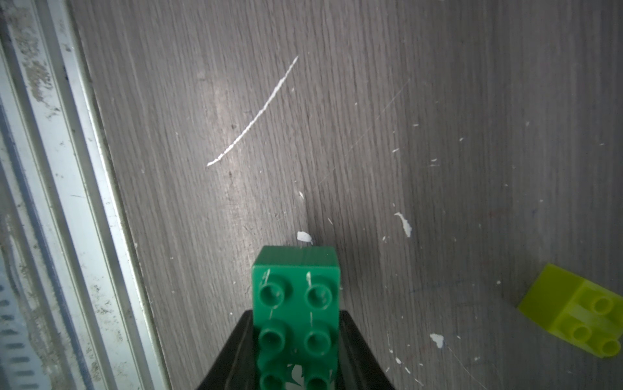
> The surface at x=322, y=279 from the dark green lego brick located at x=296, y=297, distance, in cm? Just the number.
1.1
> Depth estimate for the surface at x=388, y=350, please. (Unit: cm) Just the number.
14.2
> If you measured from the camera, how much farther would the surface at x=205, y=28 be than the dark green lego brick located at x=296, y=297, in cm? Just the number.
4.6
> Tell me how far into the scene the surface at x=486, y=299 sits, measured from the camera. (Unit: cm) Just the number.
13.2
> Give the depth of the surface at x=57, y=198 relative to the camera. (Unit: cm) Just the number.
14.8
> Judge whether the surface at x=322, y=279 lies more than 13 cm away from the camera.
no
> I'd like the distance from the camera to the surface at x=317, y=151. (Unit: cm) Just the number.
12.7
